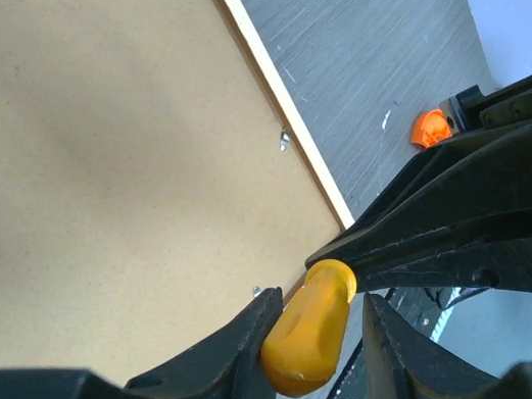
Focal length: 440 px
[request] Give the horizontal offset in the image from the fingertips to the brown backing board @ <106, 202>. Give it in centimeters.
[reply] Looks like 14.1 centimeters left.
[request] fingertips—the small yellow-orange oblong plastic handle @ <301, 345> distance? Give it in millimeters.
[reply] I estimate 43 millimeters.
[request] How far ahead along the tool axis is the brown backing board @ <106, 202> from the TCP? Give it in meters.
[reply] Around 0.121 meters forward.
